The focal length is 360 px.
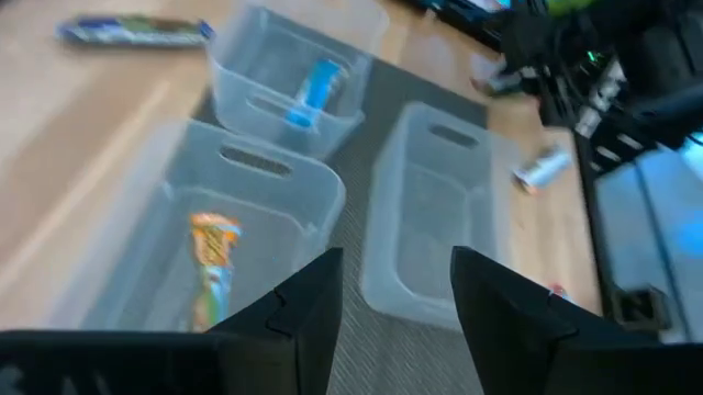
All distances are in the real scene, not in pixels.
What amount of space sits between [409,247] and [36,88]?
1.205ft

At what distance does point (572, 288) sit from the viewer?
440 mm

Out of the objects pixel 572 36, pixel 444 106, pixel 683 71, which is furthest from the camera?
pixel 444 106

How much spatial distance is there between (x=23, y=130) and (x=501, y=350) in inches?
14.70

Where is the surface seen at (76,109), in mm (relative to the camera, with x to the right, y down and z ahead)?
(-242, -80, 306)

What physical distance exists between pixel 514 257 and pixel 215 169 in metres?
0.35

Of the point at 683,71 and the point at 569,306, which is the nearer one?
the point at 569,306

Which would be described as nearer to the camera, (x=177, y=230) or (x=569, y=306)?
(x=569, y=306)

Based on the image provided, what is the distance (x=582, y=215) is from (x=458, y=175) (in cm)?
21.8

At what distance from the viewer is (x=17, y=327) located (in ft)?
0.75

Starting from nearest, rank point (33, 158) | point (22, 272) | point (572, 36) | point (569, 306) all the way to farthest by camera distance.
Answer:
1. point (569, 306)
2. point (22, 272)
3. point (33, 158)
4. point (572, 36)

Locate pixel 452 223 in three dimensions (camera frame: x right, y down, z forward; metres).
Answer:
(0.113, 0.026, 0.412)

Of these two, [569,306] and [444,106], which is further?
[444,106]

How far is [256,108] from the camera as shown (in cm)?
33.7

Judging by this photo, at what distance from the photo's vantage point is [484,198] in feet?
1.49

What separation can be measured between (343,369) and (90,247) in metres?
0.22

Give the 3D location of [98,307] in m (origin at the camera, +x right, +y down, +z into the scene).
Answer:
(-0.181, 0.075, 0.248)

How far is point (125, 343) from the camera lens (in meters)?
0.04

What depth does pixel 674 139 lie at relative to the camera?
2.357 feet

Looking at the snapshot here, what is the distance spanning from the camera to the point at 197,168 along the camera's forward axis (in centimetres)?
32.4

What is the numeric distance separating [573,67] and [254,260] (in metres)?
0.41

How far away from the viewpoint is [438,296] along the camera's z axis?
358mm

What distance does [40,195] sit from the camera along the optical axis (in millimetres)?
266
